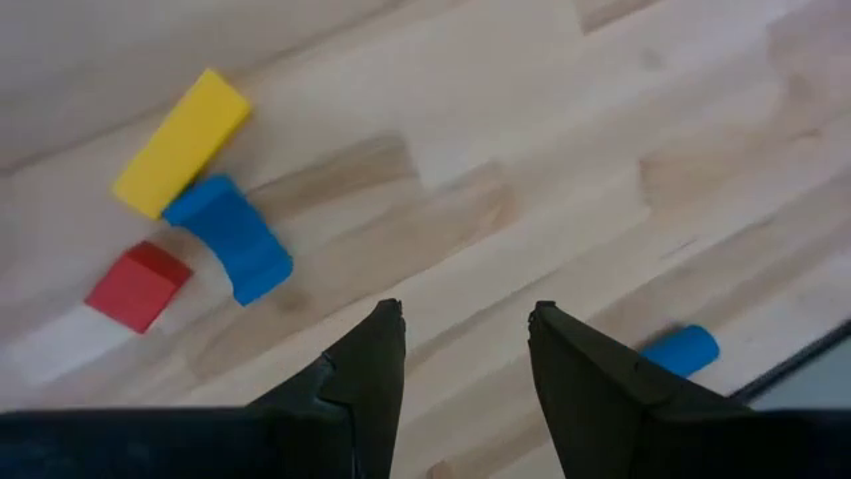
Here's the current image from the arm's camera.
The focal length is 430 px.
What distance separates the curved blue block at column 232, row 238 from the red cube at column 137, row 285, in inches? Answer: Approx. 1.8 inches
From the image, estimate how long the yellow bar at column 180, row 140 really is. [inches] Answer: Approx. 3.0 inches
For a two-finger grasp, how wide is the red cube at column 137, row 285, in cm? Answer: Approx. 3.9 centimetres
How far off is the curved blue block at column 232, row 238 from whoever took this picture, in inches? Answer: Approx. 8.6 inches
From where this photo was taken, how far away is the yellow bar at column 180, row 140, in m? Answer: Approx. 0.203 metres
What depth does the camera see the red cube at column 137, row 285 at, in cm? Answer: Approx. 19.9 centimetres
